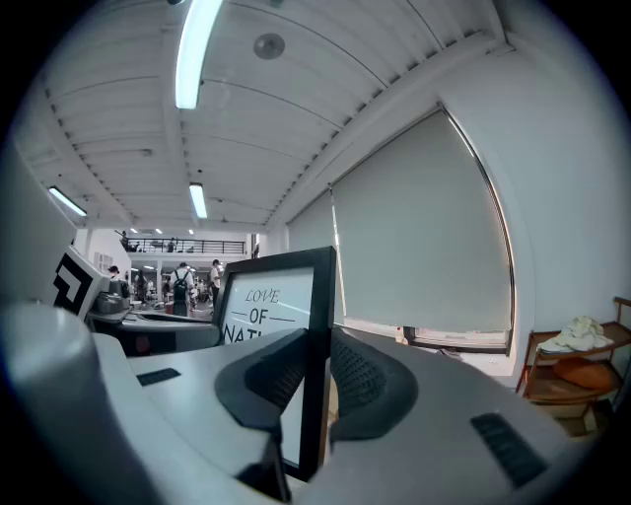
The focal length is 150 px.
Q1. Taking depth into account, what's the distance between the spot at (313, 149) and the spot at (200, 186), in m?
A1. The spot at (313, 149) and the spot at (200, 186) sit about 1.92 meters from each other.

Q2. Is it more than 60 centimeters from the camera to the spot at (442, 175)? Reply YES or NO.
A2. YES

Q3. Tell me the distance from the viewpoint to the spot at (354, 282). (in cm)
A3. Looking through the camera, the spot at (354, 282) is about 205 centimeters away.

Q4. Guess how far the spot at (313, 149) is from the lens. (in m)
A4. The spot at (313, 149) has a depth from the camera of 2.11 meters.

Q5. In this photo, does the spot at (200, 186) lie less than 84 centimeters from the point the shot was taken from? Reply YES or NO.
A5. NO

